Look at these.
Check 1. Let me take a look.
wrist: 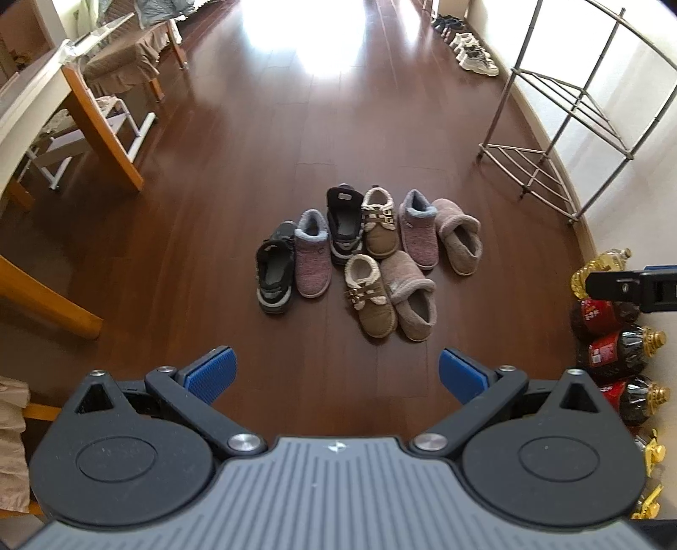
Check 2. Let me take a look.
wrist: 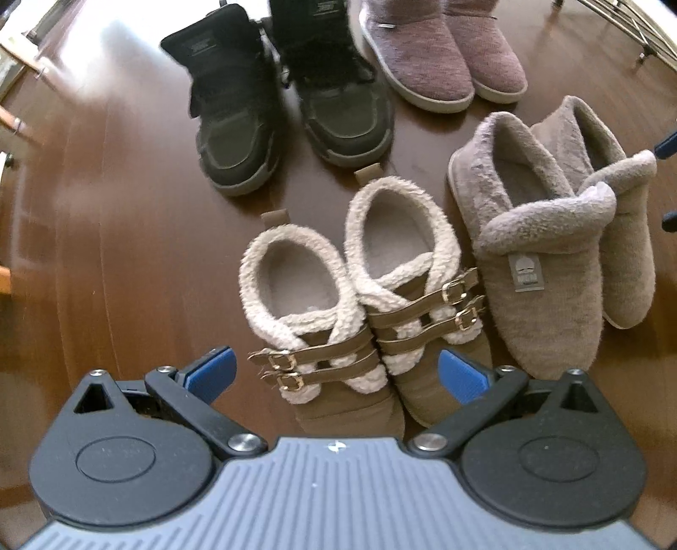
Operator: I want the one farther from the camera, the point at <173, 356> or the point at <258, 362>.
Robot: the point at <173, 356>
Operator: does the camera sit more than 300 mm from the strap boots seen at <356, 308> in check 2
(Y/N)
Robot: N
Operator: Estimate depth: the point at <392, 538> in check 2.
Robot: 35 mm
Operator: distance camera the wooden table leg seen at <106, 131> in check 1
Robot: 826 mm
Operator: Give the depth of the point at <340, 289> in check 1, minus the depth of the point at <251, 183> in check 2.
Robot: 616 mm
